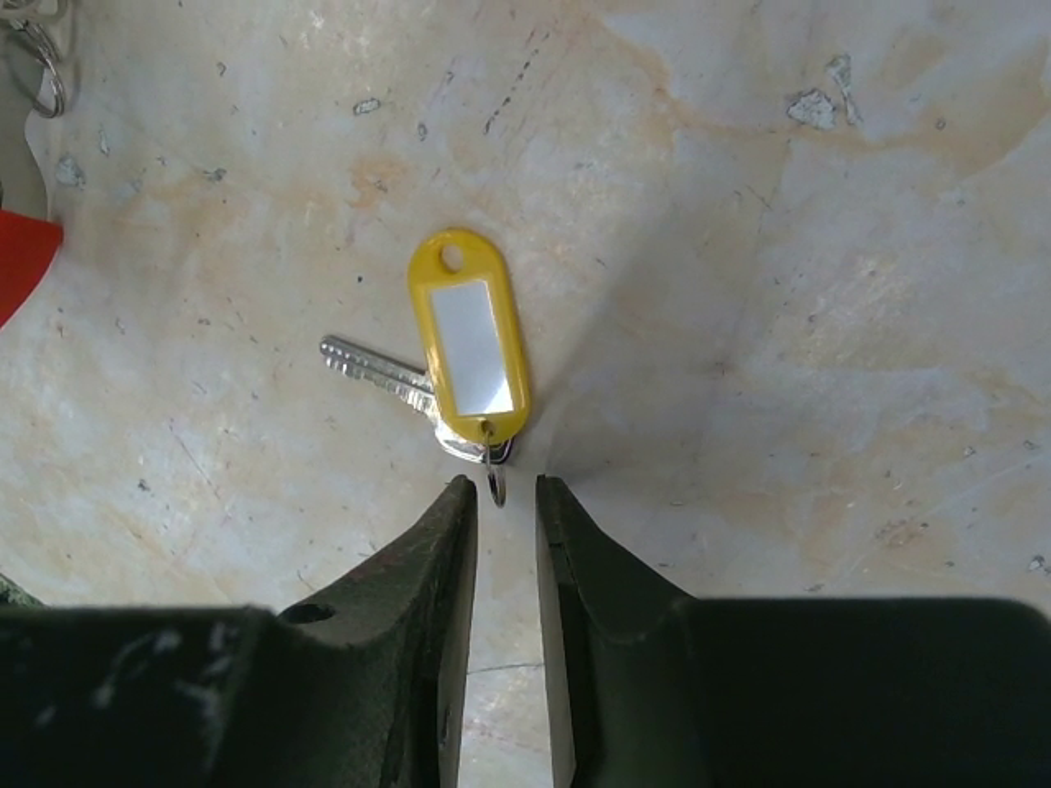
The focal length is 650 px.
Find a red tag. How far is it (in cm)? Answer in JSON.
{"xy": [30, 242], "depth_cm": 15.8}
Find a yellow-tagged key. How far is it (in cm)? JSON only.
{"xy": [457, 271], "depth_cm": 13.9}
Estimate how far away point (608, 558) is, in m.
0.09
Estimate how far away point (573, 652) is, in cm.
7.3
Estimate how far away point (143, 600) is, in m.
0.22
